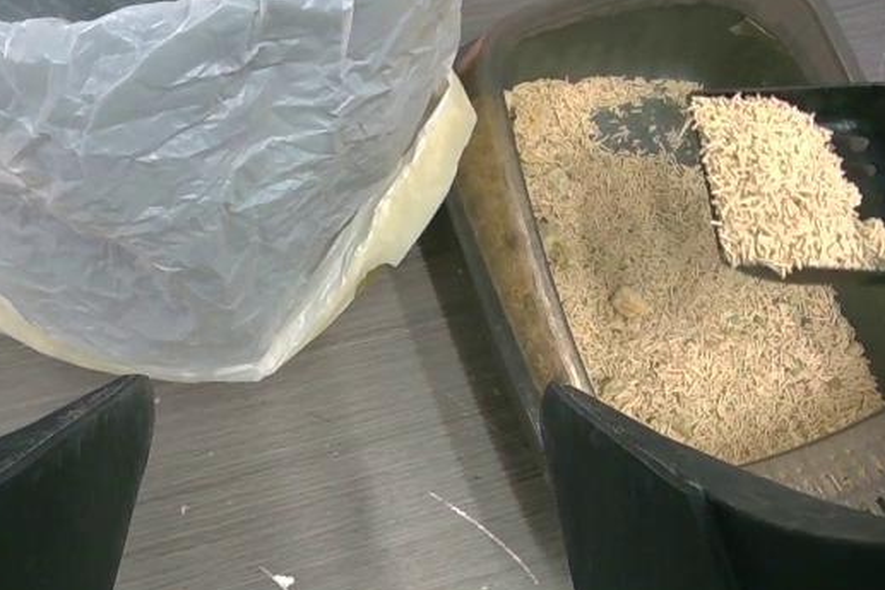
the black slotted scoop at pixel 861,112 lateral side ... Right.
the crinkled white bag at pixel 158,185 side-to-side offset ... 4.9cm to the left.
